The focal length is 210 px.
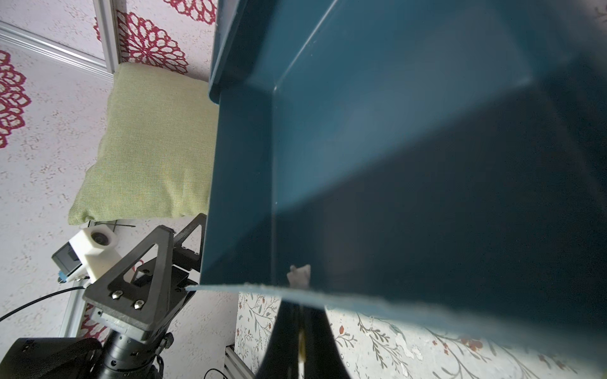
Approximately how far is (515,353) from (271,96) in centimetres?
29.1

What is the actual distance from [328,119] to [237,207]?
97mm

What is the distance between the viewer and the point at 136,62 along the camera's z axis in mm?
619

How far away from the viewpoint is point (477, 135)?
7.7 cm

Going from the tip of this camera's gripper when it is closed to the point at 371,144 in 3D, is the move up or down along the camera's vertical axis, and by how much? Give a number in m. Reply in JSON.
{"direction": "up", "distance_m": 0.070}

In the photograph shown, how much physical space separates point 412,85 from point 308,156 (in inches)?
3.10

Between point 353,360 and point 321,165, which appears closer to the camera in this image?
point 321,165

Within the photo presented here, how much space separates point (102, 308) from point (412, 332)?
298mm

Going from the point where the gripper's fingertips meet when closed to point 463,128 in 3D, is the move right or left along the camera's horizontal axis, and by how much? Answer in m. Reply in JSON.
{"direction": "right", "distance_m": 0.061}

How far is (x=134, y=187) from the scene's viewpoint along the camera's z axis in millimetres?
465

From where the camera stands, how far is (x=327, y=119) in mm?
142

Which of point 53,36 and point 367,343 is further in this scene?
point 53,36

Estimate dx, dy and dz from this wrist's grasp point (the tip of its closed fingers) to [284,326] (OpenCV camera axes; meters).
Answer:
(-0.006, -0.005, -0.022)

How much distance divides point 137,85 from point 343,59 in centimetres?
60.5

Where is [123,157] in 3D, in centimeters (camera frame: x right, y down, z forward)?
(-38.7, -5.8, 46.2)

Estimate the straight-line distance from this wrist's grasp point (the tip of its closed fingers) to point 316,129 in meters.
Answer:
0.105

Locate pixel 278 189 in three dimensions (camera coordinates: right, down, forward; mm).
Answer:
(-20, 3, 185)

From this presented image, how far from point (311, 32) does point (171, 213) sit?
20.25 inches

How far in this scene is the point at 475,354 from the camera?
7.26 inches

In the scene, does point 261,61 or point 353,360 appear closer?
point 261,61

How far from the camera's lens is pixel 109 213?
1.506ft

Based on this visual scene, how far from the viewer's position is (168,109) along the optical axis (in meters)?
0.526

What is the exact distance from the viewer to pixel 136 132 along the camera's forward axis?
1.594 feet

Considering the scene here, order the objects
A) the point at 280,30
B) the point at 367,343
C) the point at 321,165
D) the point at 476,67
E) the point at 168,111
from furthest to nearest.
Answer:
the point at 168,111 > the point at 367,343 > the point at 280,30 > the point at 321,165 > the point at 476,67

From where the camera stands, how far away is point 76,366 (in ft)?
0.678

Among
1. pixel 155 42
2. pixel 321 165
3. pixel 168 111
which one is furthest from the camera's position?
pixel 155 42

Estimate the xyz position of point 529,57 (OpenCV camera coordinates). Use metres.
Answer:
(0.075, -0.039, 0.069)
